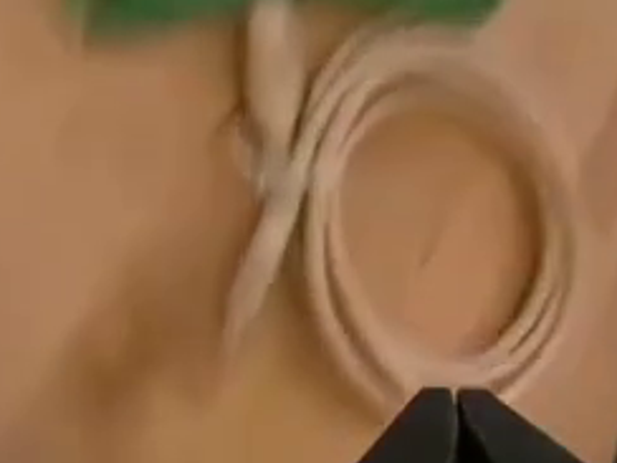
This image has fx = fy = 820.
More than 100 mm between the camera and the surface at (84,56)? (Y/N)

Y

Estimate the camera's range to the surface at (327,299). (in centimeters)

27.3 cm

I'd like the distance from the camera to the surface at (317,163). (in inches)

10.9 in

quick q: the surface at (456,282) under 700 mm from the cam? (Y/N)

Y

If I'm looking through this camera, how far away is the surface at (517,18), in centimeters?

33.9 cm

